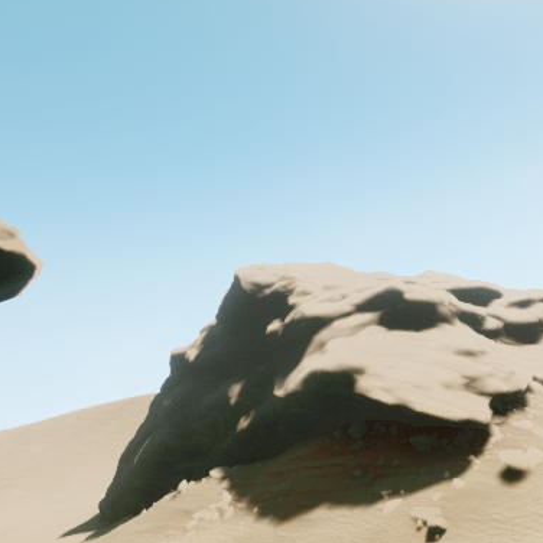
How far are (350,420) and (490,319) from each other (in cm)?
1588

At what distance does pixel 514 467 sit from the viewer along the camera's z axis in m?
21.6

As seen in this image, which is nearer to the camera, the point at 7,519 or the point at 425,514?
the point at 425,514

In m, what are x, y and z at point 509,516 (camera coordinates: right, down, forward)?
(10.17, 10.44, 18.93)

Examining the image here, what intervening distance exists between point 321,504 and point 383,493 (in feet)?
12.3

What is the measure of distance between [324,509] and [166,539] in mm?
11074

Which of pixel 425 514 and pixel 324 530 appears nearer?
pixel 425 514

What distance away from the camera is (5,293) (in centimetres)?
1331

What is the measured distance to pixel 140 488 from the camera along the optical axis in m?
42.6

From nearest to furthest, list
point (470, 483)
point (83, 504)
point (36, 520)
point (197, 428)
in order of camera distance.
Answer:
1. point (470, 483)
2. point (197, 428)
3. point (36, 520)
4. point (83, 504)

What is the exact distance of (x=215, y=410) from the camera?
136ft

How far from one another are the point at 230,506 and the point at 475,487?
1601 centimetres

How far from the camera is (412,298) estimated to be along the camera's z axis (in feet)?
123

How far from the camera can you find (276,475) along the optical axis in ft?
101

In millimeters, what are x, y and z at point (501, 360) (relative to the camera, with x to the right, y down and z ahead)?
(15628, 6052, 29810)

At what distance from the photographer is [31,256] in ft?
42.2

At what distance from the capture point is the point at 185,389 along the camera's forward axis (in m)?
48.6

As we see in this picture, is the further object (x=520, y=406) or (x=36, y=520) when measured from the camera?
(x=36, y=520)

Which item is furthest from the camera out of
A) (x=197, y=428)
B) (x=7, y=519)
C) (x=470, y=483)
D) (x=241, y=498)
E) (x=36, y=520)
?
(x=7, y=519)

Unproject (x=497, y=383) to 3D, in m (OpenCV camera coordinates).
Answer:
(14.17, 7.03, 27.61)

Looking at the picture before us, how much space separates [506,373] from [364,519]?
1348cm

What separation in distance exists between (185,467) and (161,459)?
10.1 ft

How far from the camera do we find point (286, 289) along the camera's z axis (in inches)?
1946
